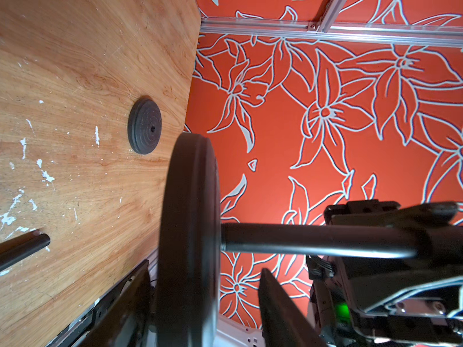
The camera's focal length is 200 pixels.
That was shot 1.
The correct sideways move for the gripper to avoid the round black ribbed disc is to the right.
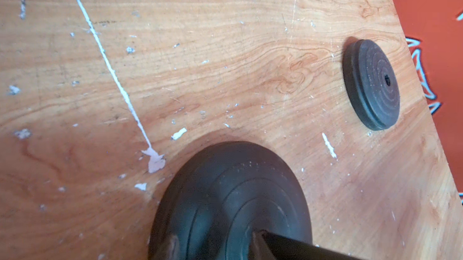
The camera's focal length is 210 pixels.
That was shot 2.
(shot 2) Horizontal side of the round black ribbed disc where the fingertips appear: left
